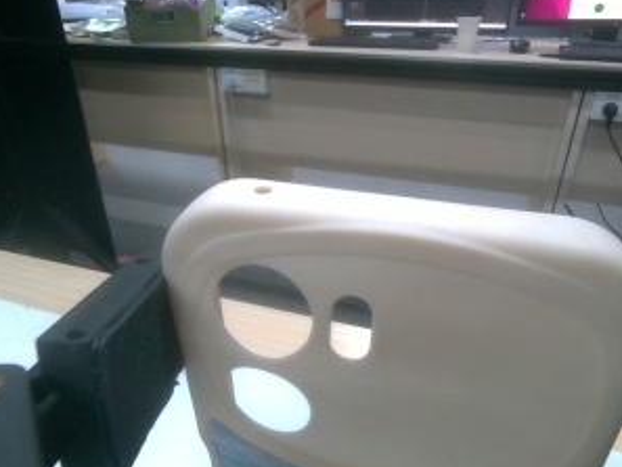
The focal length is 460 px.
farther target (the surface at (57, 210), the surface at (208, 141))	The surface at (208, 141)
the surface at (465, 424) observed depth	7.6 cm
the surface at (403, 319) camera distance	7.2 cm
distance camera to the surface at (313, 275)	7.5 cm
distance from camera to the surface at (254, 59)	110.3 cm
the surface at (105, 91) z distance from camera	182.1 cm
